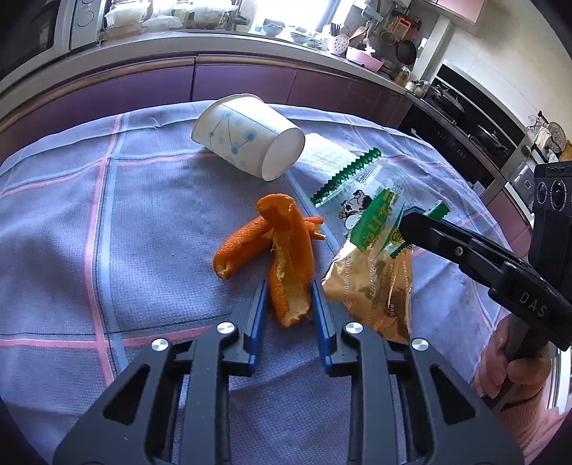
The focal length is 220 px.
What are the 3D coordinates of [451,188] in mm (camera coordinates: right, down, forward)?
(305, -80, 325)

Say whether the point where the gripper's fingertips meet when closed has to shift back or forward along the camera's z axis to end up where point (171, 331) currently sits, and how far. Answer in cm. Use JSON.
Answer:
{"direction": "back", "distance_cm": 3.6}

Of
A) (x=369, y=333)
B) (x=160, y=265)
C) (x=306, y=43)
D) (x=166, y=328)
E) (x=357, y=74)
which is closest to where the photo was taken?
(x=369, y=333)

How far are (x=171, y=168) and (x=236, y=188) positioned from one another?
0.06m

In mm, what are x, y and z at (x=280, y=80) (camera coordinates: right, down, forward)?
(-24, -460, 559)

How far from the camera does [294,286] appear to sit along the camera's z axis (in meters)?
0.12

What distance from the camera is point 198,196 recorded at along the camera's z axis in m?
0.15

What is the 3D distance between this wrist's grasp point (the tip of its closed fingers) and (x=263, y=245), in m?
0.03

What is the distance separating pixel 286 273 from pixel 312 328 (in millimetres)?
37

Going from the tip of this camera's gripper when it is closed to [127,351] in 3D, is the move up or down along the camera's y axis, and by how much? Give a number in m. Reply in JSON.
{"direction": "down", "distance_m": 0.027}

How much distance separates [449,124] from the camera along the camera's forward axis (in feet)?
3.29

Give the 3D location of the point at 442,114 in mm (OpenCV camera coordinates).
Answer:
(1036, -790, 1058)

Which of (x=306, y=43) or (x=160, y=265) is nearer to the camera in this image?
(x=160, y=265)

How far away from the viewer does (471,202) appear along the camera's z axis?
1.163ft

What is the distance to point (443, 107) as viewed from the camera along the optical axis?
1053 millimetres

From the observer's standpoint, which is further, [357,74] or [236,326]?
[357,74]

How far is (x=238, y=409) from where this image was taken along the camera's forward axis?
0.08 metres

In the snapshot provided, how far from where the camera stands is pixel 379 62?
0.97 meters

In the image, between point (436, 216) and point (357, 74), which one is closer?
point (436, 216)

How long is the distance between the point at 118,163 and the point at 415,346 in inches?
9.29

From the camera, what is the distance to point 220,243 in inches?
5.44

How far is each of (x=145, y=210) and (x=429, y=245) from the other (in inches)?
7.33

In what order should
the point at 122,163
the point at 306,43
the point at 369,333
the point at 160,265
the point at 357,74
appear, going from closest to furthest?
the point at 369,333 < the point at 160,265 < the point at 122,163 < the point at 357,74 < the point at 306,43

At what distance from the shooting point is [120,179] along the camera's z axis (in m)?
0.14

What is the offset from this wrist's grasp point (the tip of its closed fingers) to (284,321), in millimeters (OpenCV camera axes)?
(-2, 14, -18)

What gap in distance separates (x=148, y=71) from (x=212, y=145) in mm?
378

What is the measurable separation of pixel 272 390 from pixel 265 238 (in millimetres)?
90
